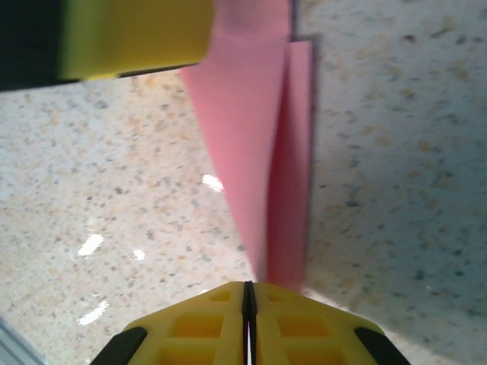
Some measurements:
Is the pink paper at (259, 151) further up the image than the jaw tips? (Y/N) Y
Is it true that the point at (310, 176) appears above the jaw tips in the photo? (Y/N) Y
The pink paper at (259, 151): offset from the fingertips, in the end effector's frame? 0.3 centimetres right, then 4.1 centimetres up, then 1.9 centimetres forward
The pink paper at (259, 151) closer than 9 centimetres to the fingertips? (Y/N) Y
